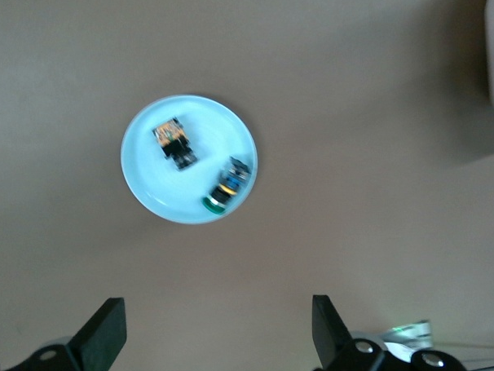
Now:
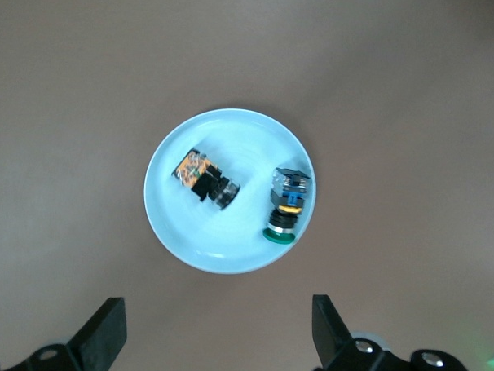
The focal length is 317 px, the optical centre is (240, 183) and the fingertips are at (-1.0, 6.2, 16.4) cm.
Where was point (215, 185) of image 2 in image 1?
[181, 151]
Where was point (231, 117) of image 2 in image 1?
[212, 107]
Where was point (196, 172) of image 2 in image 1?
[171, 137]
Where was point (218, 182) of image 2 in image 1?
[183, 150]
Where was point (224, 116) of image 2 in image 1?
[207, 103]
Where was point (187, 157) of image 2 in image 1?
[167, 123]
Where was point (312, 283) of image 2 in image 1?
[224, 249]
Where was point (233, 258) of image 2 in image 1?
[173, 209]
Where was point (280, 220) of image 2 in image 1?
[218, 195]
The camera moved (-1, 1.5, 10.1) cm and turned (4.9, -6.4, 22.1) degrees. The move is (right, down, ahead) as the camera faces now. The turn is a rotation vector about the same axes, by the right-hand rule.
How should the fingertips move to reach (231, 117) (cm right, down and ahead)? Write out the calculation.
Match in image 1: (212, 107)
Lens distortion: small
With the camera's turn undone = (212, 107) rotated by (-4.9, 6.4, -22.1) degrees = (226, 144)
Parallax in y = 144 - 117 = 27 px
Pixels from centre = 144 - 183 = -39 px
Depth = (focal length * move down - pixels from centre * move ahead) / parallax = (317 * 1.5 - (-39) * 10.1) / 27 = (475.5 - (-393.9)) / 27 = 869.4 / 27 = 32.2 cm
Right of the camera = (x - centre x) * depth / focal length = (231 - 240) * 32.2 / 317 = -0.9 cm
Down from the camera = (y - centre y) * depth / focal length = (117 - 183) * 32.2 / 317 = -6.7 cm
Offset = (right, down, depth) - fingertips = (-0.9, -6.7, 32.2) - (-1.0, 6.2, 16.4) = (0.1, -12.9, 15.8) cm
Between the fingers? no
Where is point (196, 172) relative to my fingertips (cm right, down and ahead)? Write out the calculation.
Match in image 1: (171, 137)
Lens distortion: small
With the camera's turn undone = (171, 137) rotated by (-4.9, 6.4, -22.1) degrees = (200, 186)
Parallax in y = 186 - 172 = 14 px
Pixels from centre = 186 - 183 = 3 px
Depth = (focal length * move down - pixels from centre * move ahead) / parallax = (317 * 1.5 - 3 * 10.1) / 14 = (475.5 - 30.3) / 14 = 445.2 / 14 = 31.8 cm
Right of the camera = (x - centre x) * depth / focal length = (196 - 240) * 31.8 / 317 = -4.4 cm
Down from the camera = (y - centre y) * depth / focal length = (172 - 183) * 31.8 / 317 = -1.1 cm
Offset = (right, down, depth) - fingertips = (-4.4, -1.1, 31.8) - (-1.0, 6.2, 16.4) = (-3.4, -7.3, 15.4) cm
Between the fingers? no
